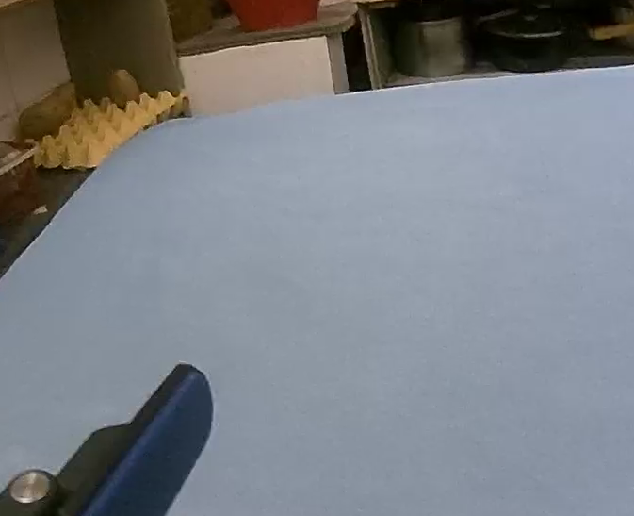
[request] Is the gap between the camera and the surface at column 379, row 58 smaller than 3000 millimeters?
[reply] yes
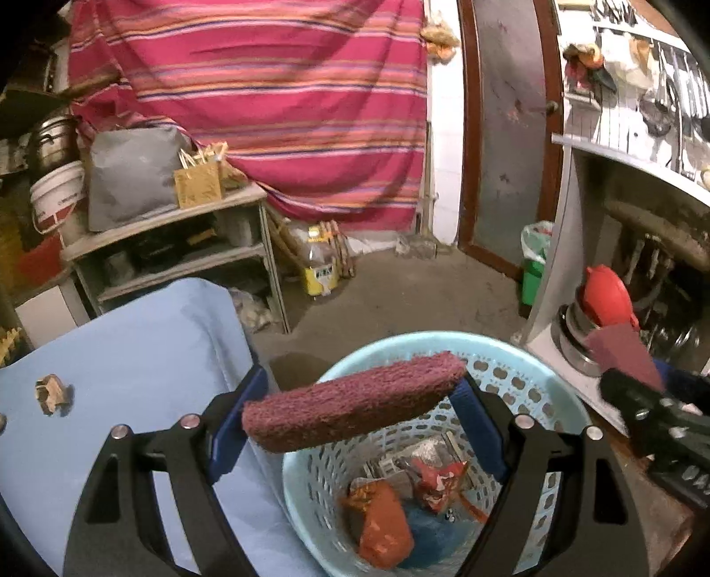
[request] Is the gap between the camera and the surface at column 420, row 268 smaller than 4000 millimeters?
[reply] yes
